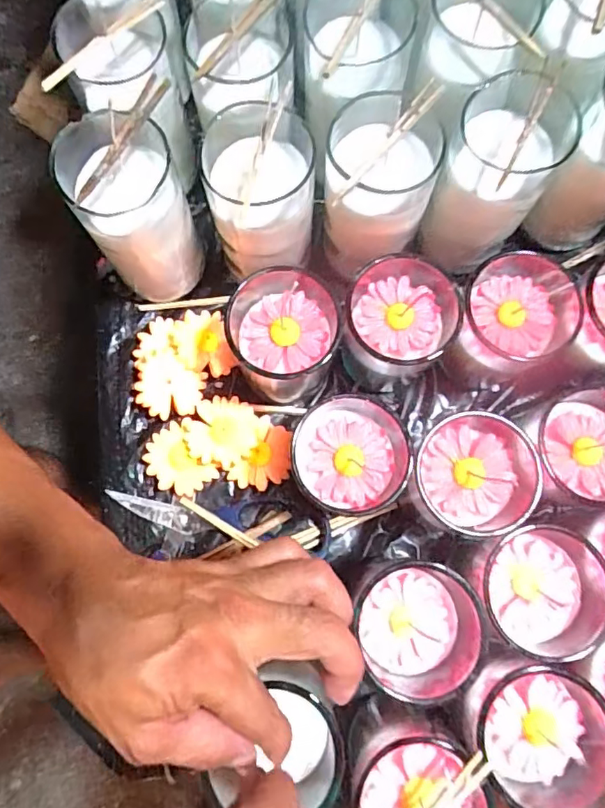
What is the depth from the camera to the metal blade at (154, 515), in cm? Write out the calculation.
Edges: (105, 493), (189, 521)
True span across the line of sight ≈ 6.5 cm
Apparent span = √((189 − 105)² + (521 − 493)²) = 89 px
Focal length ≈ 530 px
Distance from the camera = focal length × true span / apparent span = 530 × 6.5 / 89 = 38.7 cm
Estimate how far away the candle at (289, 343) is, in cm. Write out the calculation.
Edges: (282, 266), (281, 404)
True span across the line of sight ≈ 9.4 cm
Apparent span = √((282 − 281)² + (404 − 266)²) = 138 px
Distance from the camera = focal length × true span / apparent span = 530 × 9.4 / 138 = 36.1 cm
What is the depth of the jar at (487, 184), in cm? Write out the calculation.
Edges: (558, 86), (430, 262)
True span across the line of sight ≈ 14.8 cm
Apparent span = √((558 − 430)² + (262 − 86)²) = 218 px
Distance from the camera = focal length × true span / apparent span = 530 × 14.8 / 218 = 36.0 cm
